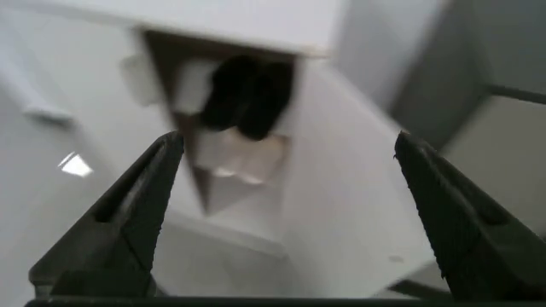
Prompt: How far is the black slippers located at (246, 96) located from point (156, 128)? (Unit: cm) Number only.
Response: 22

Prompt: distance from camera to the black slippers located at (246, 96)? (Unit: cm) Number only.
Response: 60

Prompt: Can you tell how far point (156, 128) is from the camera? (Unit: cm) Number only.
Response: 64

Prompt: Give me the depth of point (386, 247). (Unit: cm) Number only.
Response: 42

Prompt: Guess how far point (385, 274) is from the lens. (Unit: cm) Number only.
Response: 46

